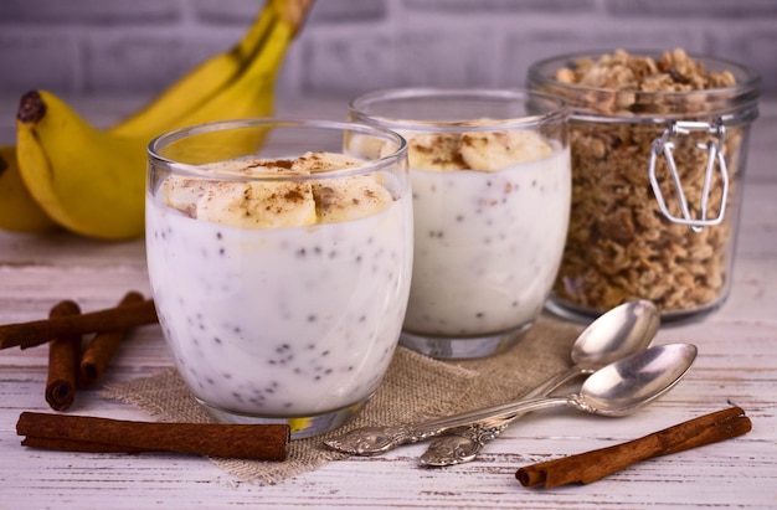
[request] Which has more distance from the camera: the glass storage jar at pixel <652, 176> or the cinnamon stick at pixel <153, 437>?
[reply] the glass storage jar
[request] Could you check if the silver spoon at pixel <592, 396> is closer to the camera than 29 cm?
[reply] no
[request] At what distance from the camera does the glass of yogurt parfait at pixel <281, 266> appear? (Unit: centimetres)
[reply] 47 cm
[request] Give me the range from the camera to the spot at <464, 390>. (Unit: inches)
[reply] 21 in
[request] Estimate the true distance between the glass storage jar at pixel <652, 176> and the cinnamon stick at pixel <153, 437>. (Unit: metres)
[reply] 0.20 m
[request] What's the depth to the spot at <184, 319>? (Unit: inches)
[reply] 19 in
